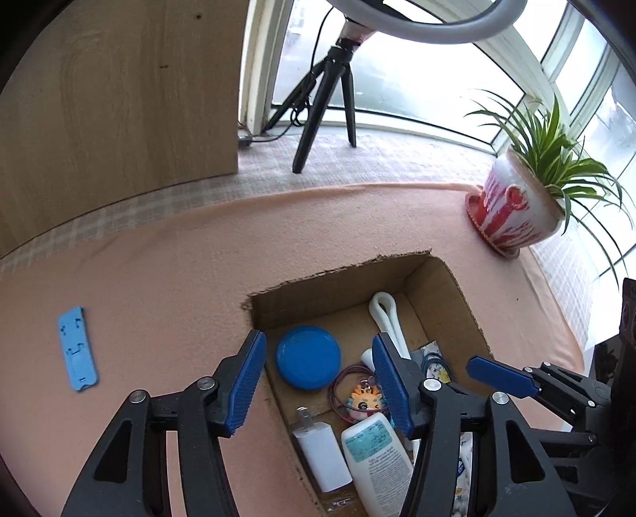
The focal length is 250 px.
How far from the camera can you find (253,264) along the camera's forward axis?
0.758ft

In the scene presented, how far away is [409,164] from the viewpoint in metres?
0.41

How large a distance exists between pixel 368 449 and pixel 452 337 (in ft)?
0.41

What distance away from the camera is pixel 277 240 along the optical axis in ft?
0.82

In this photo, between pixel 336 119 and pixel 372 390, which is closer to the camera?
pixel 372 390

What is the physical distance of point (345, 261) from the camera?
0.842 feet

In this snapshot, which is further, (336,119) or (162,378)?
(336,119)

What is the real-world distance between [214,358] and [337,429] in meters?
0.12

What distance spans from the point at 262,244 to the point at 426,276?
0.16m

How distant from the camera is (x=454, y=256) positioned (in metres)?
0.30

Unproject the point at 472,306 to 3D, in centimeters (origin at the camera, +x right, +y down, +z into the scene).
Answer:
(19.9, 4.7, 27.0)

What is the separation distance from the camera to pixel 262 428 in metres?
0.16

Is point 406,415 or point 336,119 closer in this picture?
point 406,415

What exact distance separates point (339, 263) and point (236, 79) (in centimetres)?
23.5

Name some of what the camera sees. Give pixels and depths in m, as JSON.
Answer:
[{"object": "lotion bottle", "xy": [373, 454], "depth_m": 0.136}, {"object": "potted plant", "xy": [517, 207], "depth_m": 0.277}, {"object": "round blue lid", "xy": [309, 361], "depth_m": 0.180}, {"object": "cardboard box", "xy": [449, 286], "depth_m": 0.198}, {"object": "white charger", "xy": [322, 457], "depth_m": 0.133}, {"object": "charm", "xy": [360, 398], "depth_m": 0.178}]

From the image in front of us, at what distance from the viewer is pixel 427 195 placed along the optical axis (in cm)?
36.3

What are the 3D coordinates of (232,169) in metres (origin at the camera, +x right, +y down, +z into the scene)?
(-0.110, -0.129, 0.286)

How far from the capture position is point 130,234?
0.21m
